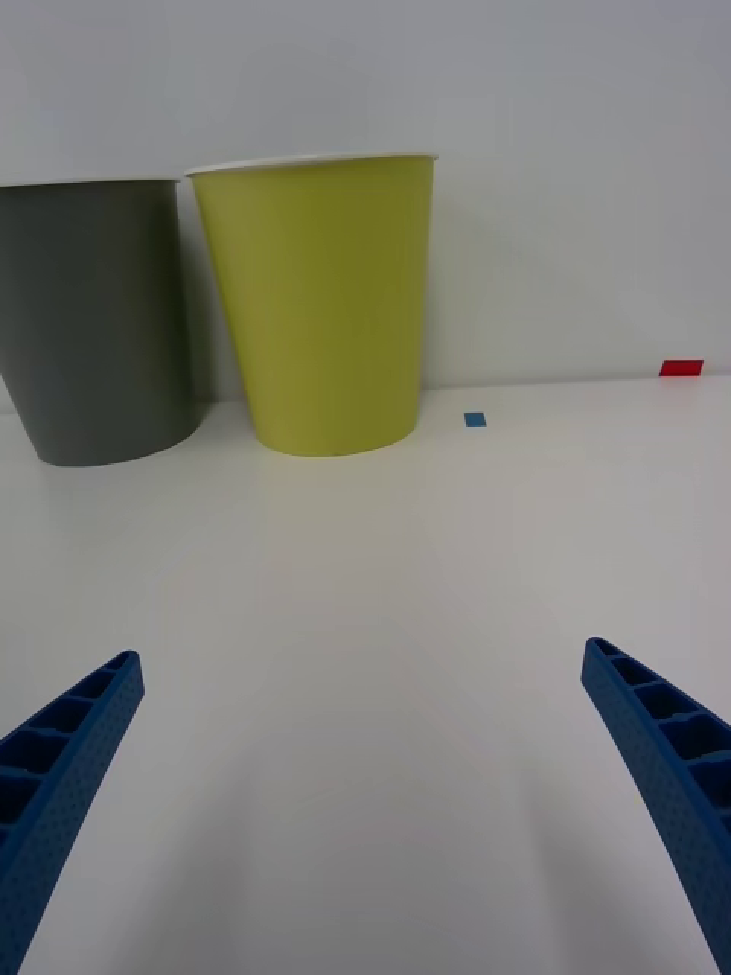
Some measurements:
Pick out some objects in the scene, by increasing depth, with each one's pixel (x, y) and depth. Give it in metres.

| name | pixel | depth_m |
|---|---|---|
| yellow-green paper cup | [320, 262] | 0.443 |
| dark gray paper cup | [95, 358] | 0.499 |

